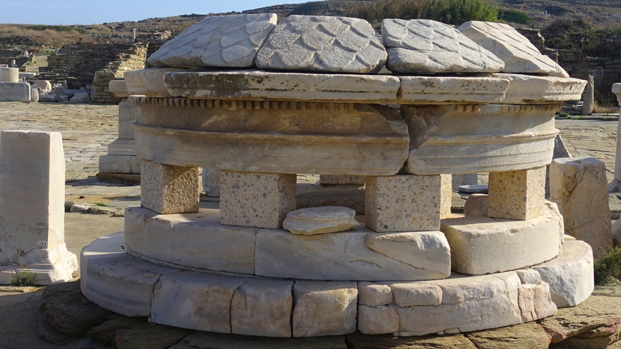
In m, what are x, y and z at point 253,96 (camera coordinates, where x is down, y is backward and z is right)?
(-0.39, -3.65, -0.28)

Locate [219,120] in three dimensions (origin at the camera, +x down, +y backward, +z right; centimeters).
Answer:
(-29, -398, -50)

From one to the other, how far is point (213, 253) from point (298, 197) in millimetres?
1643

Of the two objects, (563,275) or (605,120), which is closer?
(563,275)

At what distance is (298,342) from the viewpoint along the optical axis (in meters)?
3.66

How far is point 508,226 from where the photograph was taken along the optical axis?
4106 millimetres

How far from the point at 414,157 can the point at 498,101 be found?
556mm

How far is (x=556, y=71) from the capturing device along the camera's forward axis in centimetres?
446

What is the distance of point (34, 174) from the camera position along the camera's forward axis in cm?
535

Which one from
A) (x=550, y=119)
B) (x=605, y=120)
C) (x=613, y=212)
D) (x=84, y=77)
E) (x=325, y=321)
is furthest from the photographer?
(x=84, y=77)

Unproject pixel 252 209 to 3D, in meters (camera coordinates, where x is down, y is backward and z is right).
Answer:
(0.19, -3.97, -0.31)

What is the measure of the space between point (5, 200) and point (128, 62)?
20.4 meters

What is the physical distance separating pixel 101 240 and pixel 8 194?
3.44 ft

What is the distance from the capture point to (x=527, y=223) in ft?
13.8

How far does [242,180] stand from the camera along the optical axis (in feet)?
13.0

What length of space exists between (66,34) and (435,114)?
53.7 meters

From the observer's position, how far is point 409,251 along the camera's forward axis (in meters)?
3.83

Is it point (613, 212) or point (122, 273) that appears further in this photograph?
point (613, 212)

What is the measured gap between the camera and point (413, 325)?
3685 mm

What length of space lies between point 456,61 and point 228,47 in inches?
48.5

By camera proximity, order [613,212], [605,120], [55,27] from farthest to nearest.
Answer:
[55,27] → [605,120] → [613,212]

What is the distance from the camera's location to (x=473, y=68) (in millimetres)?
3858
